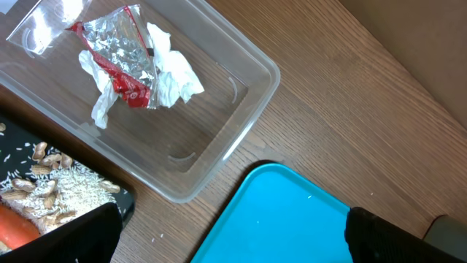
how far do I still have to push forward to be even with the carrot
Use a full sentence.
Measured along the approach axis, the fingertips are short of the carrot by 0.131 meters.
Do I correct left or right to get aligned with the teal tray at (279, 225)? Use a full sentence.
The teal tray is positioned to the gripper's right.
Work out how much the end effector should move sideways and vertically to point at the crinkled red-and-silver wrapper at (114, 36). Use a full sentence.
Centering the claw on the crinkled red-and-silver wrapper means moving it 0.138 meters to the left and 0.052 meters up.
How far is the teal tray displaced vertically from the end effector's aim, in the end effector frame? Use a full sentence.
According to the wrist camera, the teal tray sits relative to the claw's center line at 0.218 meters down.
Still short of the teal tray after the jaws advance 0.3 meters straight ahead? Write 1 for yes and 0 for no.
0
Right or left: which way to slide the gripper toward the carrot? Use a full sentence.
To center on the carrot, the arm must translate left.
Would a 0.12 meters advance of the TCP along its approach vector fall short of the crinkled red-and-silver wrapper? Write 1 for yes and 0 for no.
1
